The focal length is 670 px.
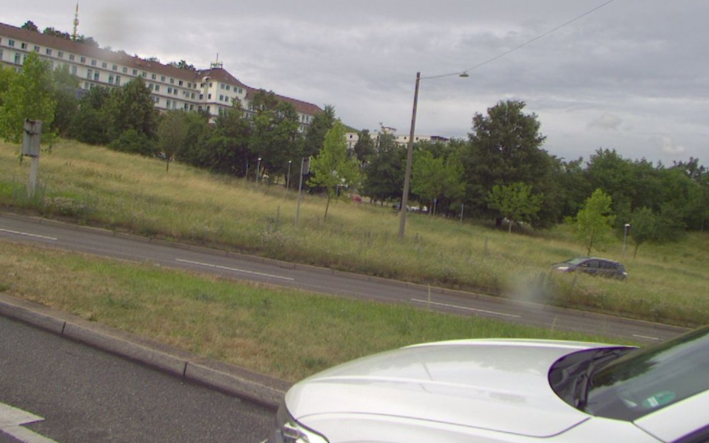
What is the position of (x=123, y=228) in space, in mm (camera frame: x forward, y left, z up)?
(20259, 7159, -214)

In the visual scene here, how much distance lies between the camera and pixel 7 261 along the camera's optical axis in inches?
390

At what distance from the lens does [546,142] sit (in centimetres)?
7832

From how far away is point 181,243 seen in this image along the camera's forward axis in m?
20.1

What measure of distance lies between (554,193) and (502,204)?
6093mm

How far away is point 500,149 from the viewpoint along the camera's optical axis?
78.5 metres

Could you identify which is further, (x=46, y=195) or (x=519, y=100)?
(x=519, y=100)

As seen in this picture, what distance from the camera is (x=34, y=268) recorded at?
9592mm

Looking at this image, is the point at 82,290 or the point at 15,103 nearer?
the point at 82,290

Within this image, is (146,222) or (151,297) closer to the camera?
(151,297)

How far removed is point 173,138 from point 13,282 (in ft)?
187

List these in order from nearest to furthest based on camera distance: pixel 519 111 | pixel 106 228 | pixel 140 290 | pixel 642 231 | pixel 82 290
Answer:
pixel 82 290, pixel 140 290, pixel 106 228, pixel 642 231, pixel 519 111

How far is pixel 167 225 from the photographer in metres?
20.7

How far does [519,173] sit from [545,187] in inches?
186

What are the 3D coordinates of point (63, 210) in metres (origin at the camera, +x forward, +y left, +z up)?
(20.06, 9.01, 0.31)

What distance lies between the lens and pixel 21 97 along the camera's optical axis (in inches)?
1626

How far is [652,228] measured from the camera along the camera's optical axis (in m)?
72.0

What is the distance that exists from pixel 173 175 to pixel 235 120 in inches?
680

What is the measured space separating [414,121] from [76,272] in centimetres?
3439

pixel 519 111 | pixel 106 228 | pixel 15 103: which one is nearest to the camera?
pixel 106 228

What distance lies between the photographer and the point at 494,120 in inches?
3143

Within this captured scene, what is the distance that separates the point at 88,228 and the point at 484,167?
60.5 metres

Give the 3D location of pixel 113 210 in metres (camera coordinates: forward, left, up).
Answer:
(20.82, 7.70, 0.35)
